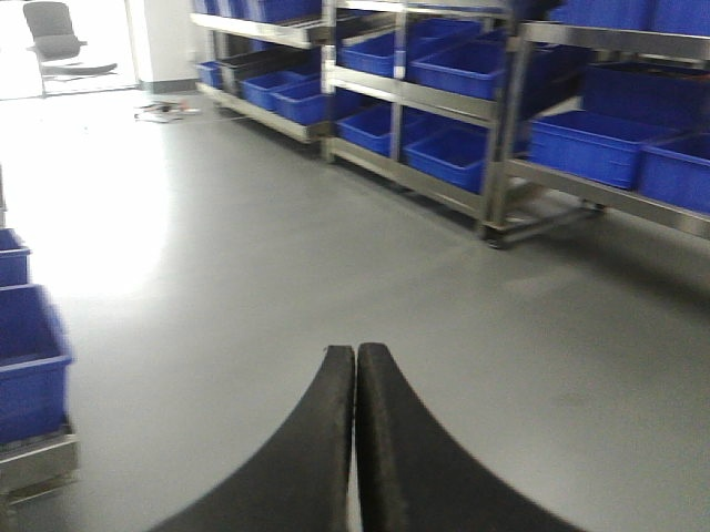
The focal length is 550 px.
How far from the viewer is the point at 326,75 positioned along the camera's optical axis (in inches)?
126.52

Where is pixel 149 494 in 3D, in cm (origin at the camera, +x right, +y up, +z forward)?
(-45.0, -53.7, 120.6)

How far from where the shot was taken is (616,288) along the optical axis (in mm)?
2050

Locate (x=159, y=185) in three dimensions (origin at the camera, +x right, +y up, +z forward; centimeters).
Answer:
(-108.5, 35.1, 304.3)

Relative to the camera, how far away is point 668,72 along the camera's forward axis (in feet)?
6.828

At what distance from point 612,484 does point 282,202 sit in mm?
2001

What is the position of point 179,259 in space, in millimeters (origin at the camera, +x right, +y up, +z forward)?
(-721, -45, 2249)

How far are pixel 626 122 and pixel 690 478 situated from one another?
4.440ft

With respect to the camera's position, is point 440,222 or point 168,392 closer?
point 168,392

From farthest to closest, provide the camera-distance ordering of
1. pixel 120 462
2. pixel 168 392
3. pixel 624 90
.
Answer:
pixel 624 90, pixel 168 392, pixel 120 462

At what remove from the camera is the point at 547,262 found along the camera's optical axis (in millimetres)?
2235

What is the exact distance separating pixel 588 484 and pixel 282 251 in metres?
1.455

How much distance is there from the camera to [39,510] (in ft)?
3.814

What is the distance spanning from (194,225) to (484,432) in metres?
1.690

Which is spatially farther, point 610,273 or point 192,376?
point 610,273

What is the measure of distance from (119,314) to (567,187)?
5.379ft

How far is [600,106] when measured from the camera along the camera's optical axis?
86.61 inches

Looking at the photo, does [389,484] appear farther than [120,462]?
No

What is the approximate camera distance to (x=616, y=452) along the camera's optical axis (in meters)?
1.333

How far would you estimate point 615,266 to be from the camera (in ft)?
7.257

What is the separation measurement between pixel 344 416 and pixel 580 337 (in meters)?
1.841

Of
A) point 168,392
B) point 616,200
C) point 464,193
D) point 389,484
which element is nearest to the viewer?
point 389,484

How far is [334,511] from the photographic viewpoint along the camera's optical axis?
0.202 feet
